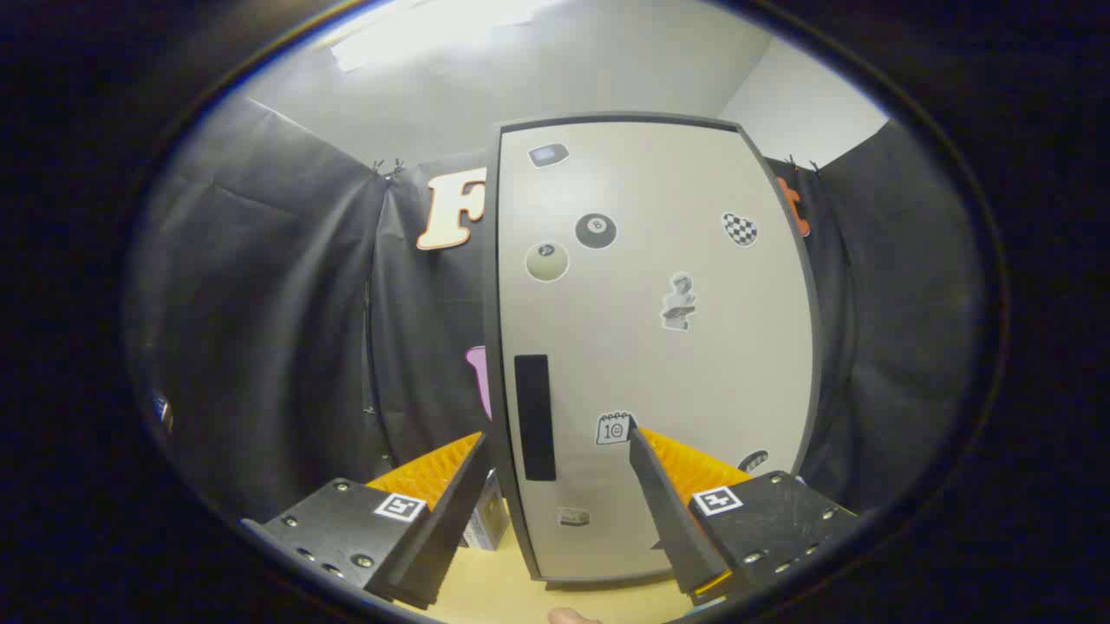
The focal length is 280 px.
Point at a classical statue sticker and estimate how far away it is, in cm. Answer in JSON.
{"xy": [679, 302], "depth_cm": 25.1}
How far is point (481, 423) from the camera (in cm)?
68.3
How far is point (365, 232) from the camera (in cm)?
67.7
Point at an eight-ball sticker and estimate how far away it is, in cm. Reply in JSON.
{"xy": [596, 230], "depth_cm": 26.5}
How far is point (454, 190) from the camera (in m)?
0.708
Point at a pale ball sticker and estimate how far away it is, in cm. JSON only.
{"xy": [547, 260], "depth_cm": 26.5}
